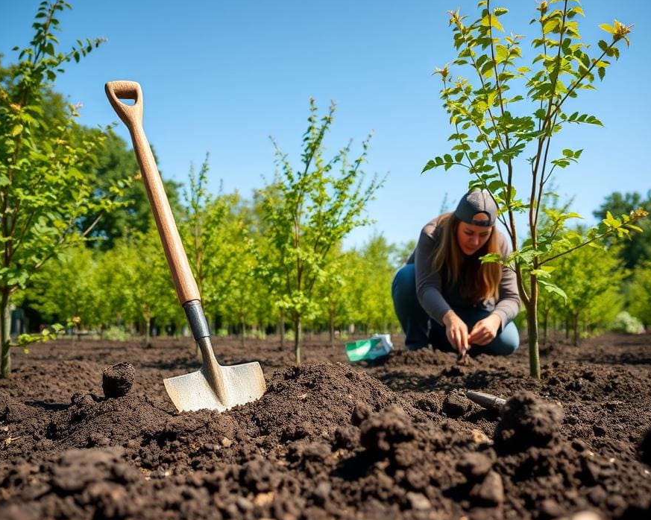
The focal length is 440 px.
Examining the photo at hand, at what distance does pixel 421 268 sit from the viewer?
4.64 metres

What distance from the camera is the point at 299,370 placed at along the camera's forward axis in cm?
307

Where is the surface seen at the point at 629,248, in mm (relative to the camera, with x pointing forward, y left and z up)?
(59881, -41404, 1557)

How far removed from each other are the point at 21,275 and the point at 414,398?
3335 mm

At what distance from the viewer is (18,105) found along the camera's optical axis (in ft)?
12.3

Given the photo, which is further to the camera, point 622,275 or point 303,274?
point 622,275

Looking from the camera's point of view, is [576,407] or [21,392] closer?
[576,407]

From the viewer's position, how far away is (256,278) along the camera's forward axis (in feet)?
20.5

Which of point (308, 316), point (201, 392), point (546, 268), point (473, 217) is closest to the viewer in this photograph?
point (201, 392)

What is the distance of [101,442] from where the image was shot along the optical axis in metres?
2.25

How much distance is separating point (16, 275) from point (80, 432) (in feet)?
6.42

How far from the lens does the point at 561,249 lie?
3494 mm

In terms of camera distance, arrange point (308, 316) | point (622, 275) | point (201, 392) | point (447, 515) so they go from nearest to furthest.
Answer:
point (447, 515) → point (201, 392) → point (308, 316) → point (622, 275)

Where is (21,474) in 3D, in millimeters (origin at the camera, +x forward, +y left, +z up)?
(1650, 1118, -790)

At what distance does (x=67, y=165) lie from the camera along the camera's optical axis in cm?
433

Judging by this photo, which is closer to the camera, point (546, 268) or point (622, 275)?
point (546, 268)

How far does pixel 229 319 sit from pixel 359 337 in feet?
19.0

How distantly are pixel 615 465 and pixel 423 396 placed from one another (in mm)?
1350

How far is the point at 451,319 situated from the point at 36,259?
3.70 meters

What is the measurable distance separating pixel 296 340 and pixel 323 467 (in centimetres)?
443

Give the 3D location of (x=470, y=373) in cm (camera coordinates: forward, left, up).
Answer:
(397, -131, -102)

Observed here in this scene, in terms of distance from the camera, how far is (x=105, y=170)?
1487 inches

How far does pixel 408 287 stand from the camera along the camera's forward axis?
5639 millimetres
